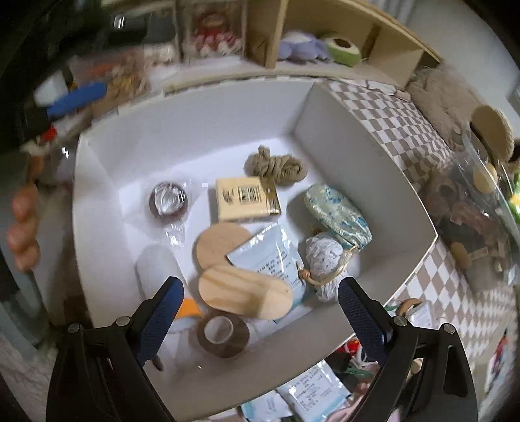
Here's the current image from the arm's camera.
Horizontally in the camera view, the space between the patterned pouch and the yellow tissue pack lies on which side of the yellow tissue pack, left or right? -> right
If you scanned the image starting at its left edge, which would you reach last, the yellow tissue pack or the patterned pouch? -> the patterned pouch
